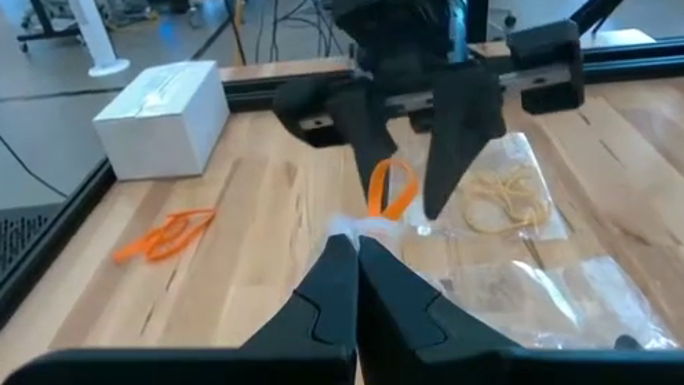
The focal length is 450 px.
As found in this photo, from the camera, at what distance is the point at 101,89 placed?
2.729m

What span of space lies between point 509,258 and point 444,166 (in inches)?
6.15

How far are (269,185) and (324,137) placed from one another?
155 mm

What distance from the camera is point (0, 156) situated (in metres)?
2.150

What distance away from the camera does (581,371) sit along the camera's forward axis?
3.7 centimetres

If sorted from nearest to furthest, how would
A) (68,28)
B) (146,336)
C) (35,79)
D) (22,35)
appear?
(146,336) → (35,79) → (68,28) → (22,35)

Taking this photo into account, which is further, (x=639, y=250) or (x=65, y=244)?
(x=65, y=244)

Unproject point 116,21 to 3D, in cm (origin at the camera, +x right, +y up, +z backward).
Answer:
(-195.6, 148.4, -370.7)

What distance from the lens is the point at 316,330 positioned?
0.204ft

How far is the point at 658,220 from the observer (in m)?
0.378

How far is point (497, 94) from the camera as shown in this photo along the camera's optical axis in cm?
24.5

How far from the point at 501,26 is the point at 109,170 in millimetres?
2783

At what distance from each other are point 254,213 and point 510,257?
233 mm

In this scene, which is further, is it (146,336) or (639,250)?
(639,250)

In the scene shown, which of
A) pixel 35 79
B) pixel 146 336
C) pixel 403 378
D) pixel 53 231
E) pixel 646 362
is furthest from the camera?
pixel 35 79

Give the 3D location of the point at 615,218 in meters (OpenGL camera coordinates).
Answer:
(0.227, -0.022, -0.384)

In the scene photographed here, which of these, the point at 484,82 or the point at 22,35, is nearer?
the point at 484,82

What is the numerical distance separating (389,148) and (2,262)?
25.90 inches

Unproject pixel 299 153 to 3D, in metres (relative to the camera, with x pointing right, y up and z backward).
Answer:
(-0.049, 0.045, -0.515)

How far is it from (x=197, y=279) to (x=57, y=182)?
6.234 feet

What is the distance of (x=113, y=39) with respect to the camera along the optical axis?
363.8 centimetres

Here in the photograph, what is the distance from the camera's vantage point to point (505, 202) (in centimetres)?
41.4

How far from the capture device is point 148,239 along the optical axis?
0.415m
